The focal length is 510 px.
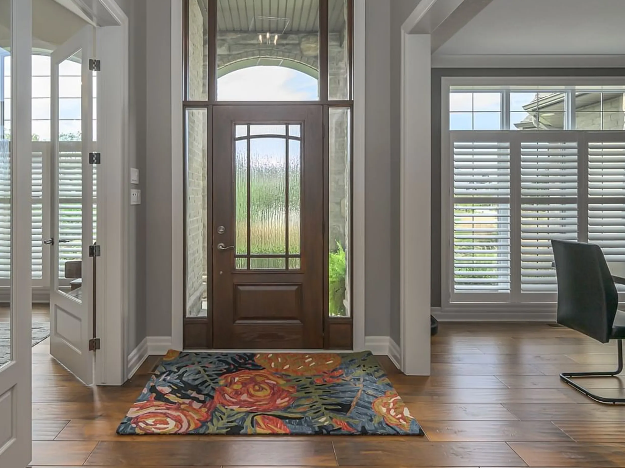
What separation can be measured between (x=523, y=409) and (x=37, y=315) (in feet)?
14.8

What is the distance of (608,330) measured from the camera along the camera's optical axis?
10.9ft

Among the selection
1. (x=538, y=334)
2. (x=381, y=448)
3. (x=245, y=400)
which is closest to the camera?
(x=381, y=448)

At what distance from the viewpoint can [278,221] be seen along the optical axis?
13.3 feet

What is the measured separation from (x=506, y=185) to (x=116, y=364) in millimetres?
4172

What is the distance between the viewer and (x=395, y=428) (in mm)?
2787

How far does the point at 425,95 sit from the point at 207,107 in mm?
1639

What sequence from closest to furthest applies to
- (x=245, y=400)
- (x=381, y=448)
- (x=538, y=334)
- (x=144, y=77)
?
(x=381, y=448) < (x=245, y=400) < (x=144, y=77) < (x=538, y=334)

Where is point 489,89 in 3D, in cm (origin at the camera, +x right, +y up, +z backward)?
(184, 152, -547)

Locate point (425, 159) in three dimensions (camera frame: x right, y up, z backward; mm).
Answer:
(772, 516, -3584)

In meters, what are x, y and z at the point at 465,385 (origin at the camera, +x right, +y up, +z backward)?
(0.99, -0.99, -3.52)

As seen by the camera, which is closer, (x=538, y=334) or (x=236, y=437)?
(x=236, y=437)

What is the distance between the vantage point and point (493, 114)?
548 centimetres

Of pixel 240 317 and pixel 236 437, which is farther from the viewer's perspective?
pixel 240 317

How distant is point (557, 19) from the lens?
14.3 feet

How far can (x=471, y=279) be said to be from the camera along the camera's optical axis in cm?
548

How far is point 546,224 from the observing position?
18.2 ft

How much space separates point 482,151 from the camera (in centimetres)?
543

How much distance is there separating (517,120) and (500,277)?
165cm

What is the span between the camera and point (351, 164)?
4007 mm

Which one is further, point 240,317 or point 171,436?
point 240,317

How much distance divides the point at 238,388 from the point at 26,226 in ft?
5.58

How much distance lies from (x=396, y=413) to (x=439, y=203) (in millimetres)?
2935
